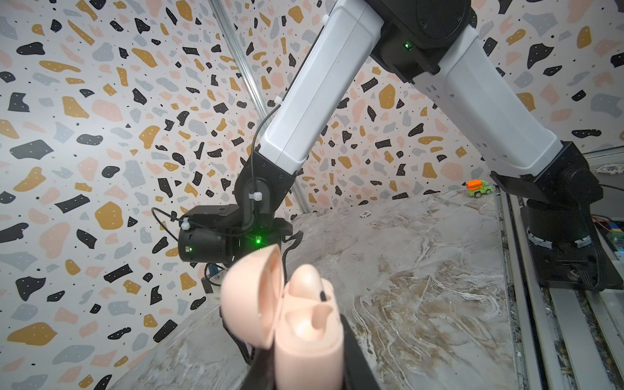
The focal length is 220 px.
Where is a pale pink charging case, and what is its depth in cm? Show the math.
Pixel: (267, 317)
Endpoints: (260, 348), (333, 288)
Size in the image = √((333 - 260)² + (348 - 288)²) = 94 px
Actual size ≈ 3.1 cm
Distance = focal length · actual size / size in the image = 220 · 3.1 / 94 = 7.3 cm
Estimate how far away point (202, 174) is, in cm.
74.4
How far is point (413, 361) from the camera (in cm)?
28.4
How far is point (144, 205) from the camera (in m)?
0.614
